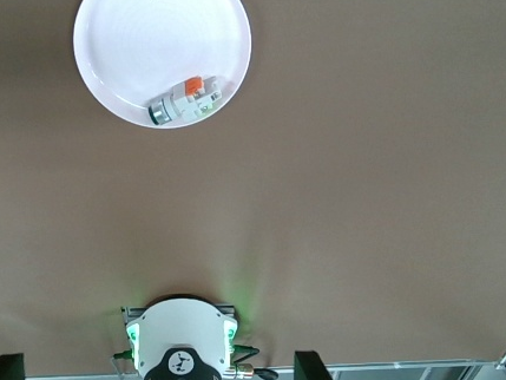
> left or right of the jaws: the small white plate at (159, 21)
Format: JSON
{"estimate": "left"}
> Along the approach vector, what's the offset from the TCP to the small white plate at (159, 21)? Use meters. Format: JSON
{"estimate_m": 0.331}
